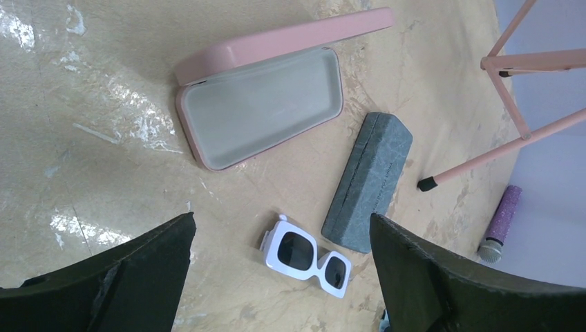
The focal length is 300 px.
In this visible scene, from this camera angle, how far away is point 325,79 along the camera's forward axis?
303 millimetres

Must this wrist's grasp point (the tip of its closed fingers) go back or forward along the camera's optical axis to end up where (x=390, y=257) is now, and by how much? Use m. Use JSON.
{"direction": "back", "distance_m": 0.033}

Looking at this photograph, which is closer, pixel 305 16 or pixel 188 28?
pixel 188 28

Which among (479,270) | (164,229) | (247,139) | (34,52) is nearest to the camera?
(479,270)

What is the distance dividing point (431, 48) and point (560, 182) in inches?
25.88

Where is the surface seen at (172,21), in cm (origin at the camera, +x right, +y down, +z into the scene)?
(-8.6, -10.1, 20.2)

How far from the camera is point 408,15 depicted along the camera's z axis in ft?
1.244

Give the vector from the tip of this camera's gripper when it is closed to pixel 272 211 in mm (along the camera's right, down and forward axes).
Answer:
(-17, 17, 143)

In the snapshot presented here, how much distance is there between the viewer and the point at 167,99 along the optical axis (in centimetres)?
21.0

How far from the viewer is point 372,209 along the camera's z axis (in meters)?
0.342

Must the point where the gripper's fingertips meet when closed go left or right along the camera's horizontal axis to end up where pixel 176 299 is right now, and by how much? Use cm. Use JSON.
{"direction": "left", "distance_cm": 4.2}

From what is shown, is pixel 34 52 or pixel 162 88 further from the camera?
pixel 162 88

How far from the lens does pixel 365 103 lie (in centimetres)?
35.5

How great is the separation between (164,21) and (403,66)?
30.1cm

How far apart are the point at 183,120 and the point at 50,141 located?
0.077 m

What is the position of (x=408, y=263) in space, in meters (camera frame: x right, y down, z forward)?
(0.036, 0.031, 0.097)

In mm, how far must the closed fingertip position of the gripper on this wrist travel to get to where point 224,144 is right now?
118

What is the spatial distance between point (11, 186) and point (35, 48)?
0.077 m

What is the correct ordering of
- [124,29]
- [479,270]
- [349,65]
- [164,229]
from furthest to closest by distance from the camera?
[349,65], [124,29], [164,229], [479,270]

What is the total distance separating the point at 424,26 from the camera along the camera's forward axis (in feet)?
1.339

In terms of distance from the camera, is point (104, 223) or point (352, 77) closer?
point (104, 223)

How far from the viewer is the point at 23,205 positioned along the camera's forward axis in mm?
169

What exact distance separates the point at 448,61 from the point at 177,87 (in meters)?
0.434

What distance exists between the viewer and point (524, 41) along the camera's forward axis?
625 mm

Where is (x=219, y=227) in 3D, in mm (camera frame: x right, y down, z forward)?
(-68, 50, 256)

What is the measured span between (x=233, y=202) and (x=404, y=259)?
0.606 feet

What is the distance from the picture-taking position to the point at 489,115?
64.1cm
